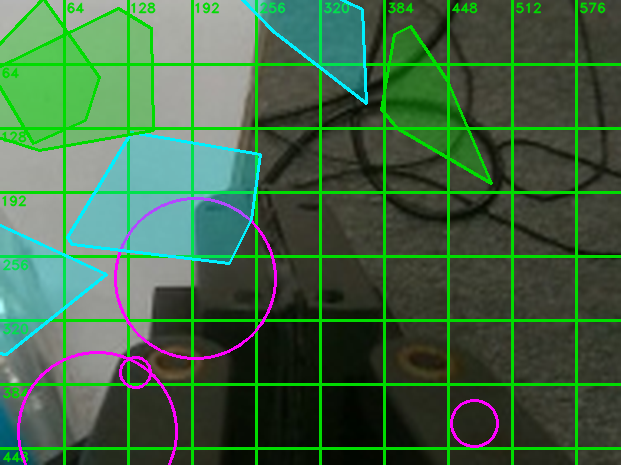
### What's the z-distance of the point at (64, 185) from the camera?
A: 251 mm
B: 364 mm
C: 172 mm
C

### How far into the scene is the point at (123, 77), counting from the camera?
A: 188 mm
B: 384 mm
A

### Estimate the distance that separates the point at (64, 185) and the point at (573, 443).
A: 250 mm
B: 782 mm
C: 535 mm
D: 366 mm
B

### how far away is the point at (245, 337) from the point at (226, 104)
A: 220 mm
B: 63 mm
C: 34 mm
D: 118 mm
D

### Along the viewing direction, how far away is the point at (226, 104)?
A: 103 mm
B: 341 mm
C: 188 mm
C

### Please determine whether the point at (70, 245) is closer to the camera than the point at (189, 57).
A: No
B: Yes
B

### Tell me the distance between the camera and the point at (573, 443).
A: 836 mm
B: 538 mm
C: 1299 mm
A

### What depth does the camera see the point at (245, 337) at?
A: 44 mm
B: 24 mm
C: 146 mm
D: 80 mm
D

